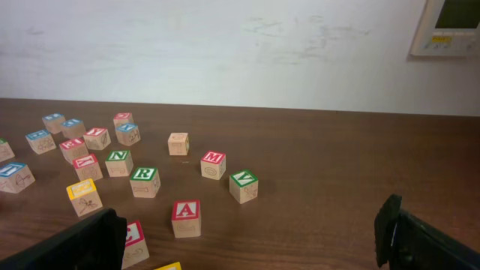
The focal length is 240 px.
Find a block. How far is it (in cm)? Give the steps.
Position in the image: (185, 214)
Edge pixels: (186, 200), (186, 237)
Size in the image = 237 - 200 = 37 px
Physical size ≈ 4.2 cm
Distance = focal length × physical size / size in the image = 240 × 4.2 / 37 = 27.2 cm
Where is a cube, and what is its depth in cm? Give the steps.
Position in the image: (244, 181)
Edge pixels: (243, 170), (243, 202)
Size in the image = 202 - 170 = 32 px
Physical size ≈ 4.4 cm
Distance = focal length × physical size / size in the image = 240 × 4.4 / 32 = 33.0 cm
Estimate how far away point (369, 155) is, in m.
0.439
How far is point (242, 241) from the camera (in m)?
0.283
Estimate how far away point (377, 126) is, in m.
0.540
